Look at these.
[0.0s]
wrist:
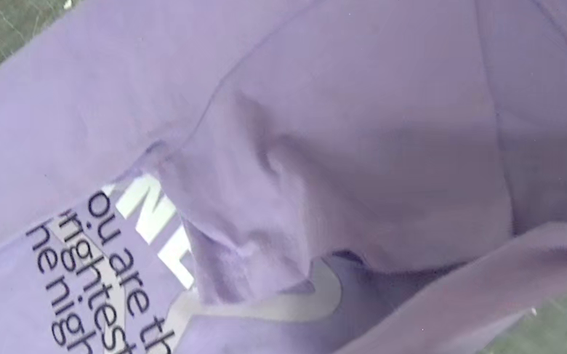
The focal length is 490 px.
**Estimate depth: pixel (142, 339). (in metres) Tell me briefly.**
Depth: 0.248 meters.

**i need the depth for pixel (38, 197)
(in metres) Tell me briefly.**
Somewhere near 0.270 meters.

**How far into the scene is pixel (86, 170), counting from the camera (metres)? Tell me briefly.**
Close to 0.264 meters.

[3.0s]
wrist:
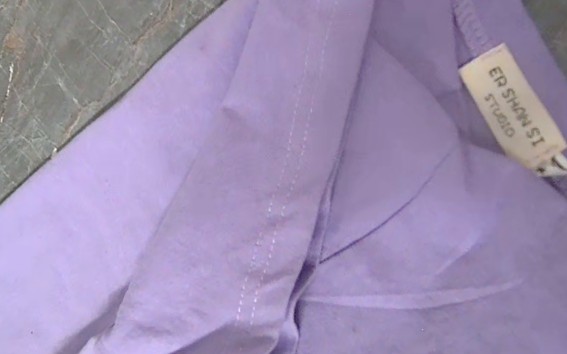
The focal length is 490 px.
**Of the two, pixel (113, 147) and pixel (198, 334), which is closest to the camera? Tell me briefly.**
The closer one is pixel (198, 334).

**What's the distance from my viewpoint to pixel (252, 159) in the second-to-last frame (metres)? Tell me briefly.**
Maybe 0.242 meters.

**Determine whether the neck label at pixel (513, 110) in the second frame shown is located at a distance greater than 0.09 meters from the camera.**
yes

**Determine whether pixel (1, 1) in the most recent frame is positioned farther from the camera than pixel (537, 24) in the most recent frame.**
yes

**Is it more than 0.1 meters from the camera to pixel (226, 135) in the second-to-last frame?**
yes

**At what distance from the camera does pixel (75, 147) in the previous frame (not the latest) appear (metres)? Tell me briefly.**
Roughly 0.267 meters from the viewpoint.

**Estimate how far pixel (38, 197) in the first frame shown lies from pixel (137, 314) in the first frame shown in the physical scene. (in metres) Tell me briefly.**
Straight line: 0.087 meters.

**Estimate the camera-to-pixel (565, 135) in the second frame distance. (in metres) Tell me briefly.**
Looks like 0.162 meters.

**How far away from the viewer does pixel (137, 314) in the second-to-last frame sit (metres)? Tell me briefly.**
About 0.249 meters from the camera.

